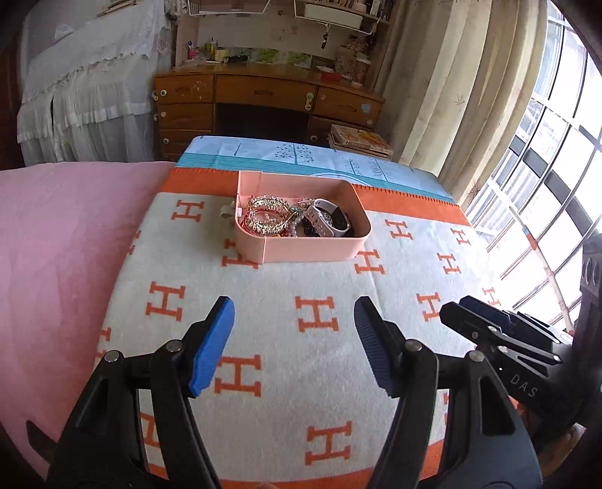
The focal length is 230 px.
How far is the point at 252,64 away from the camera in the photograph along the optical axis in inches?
44.11

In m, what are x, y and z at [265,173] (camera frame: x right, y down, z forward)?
(-0.046, -0.094, 0.339)

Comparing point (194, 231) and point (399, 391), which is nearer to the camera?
point (399, 391)

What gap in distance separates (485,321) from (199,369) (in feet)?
0.570

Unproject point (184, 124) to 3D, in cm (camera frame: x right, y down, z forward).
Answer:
(-60.4, -60.7, 105.3)

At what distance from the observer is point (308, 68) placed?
4.166 feet

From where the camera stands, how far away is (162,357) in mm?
66

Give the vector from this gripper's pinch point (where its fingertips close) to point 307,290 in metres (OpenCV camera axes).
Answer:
(0.015, 0.031, 0.143)

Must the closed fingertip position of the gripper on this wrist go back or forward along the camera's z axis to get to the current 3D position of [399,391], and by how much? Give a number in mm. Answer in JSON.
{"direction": "back", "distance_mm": 69}

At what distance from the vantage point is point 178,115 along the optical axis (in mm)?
1008

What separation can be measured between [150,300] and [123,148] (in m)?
1.269

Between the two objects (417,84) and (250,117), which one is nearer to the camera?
(417,84)

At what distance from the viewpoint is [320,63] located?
1241 mm

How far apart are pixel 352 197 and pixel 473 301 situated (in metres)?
0.242

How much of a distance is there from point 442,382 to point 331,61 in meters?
1.706

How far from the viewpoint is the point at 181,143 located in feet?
3.738

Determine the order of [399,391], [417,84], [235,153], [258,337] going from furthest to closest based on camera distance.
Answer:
[417,84]
[235,153]
[258,337]
[399,391]

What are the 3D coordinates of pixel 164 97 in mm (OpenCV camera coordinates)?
(-684, -726, 911)

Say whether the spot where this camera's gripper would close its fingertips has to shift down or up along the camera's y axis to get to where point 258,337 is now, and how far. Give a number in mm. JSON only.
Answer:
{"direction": "down", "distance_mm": 72}

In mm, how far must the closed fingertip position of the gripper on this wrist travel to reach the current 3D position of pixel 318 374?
134

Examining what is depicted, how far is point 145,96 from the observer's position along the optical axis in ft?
2.953

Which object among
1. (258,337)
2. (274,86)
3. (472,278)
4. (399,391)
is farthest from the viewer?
(274,86)

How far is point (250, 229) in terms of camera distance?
0.994ft

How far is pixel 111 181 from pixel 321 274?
66.1cm

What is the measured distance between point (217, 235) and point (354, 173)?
32.5 centimetres

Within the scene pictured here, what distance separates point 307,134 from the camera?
3.701ft

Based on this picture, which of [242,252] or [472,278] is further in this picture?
[472,278]
